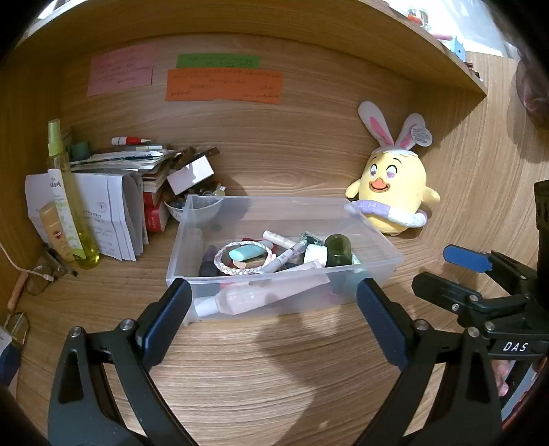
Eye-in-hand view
Query: Quick one: depth of point (x=287, y=92)? Reply in plain English.
Result: From the lens, point (x=287, y=92) is about 33.7 centimeters away.
Query: Quick one: depth of point (x=160, y=373)? Reply in plain English.
Result: From the lens, point (x=160, y=373) is about 14.1 centimeters away.
Query: Quick one: depth of point (x=411, y=208)? Reply in plain English.
Result: From the lens, point (x=411, y=208) is about 33.3 centimeters away.
Query: Quick one: depth of point (x=348, y=169)? Reply in plain English.
Result: From the lens, point (x=348, y=169) is about 45.2 centimeters away.
